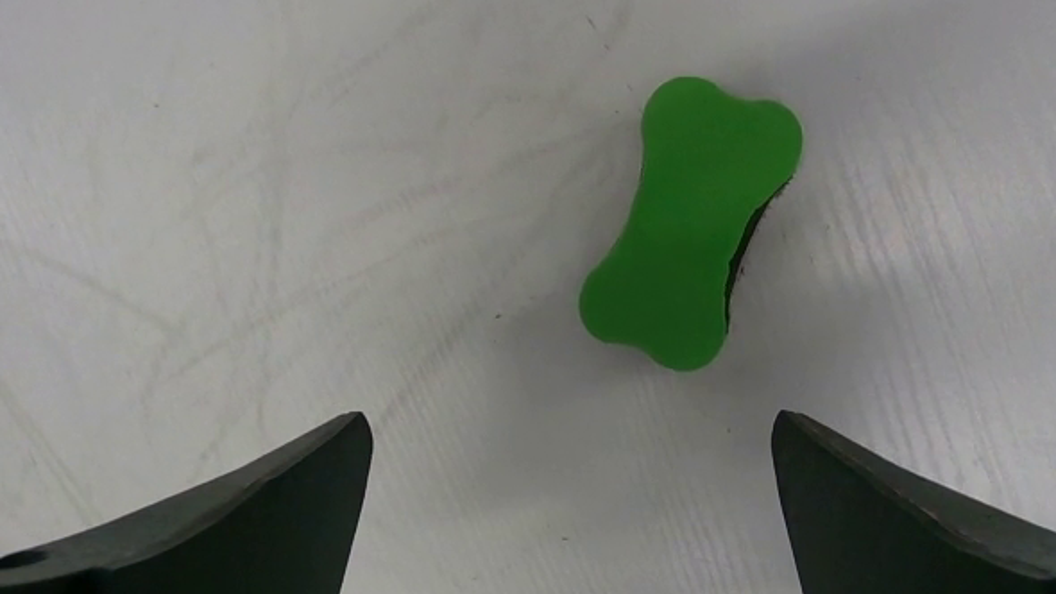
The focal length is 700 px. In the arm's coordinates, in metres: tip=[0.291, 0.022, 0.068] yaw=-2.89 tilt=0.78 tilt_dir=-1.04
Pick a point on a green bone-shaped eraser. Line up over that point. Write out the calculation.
Green bone-shaped eraser: pixel (693, 220)
Spot straight below the gripper: (624, 380)
Error right in the picture ≈ 0.021 m
Error up in the picture ≈ 0.045 m
Picture right, in the arm's axes = (cos(yaw), sin(yaw)) = (cos(-2.89), sin(-2.89)) = (-0.969, -0.249)
Picture up, in the arm's axes = (-sin(yaw), cos(yaw)) = (0.249, -0.969)
Move = error right × picture right + error up × picture up = 0.021 × (-0.969, -0.249) + 0.045 × (0.249, -0.969) = (-0.009, -0.049) m
Goal = tip + move = (0.291, 0.022) + (-0.009, -0.049) = (0.282, -0.027) m
Length of the move = √((-0.009)² + (-0.049)²) = 0.050 m
Lined up to begin with (within 0.02 m)? 0.050 ≥ 0.02, so no
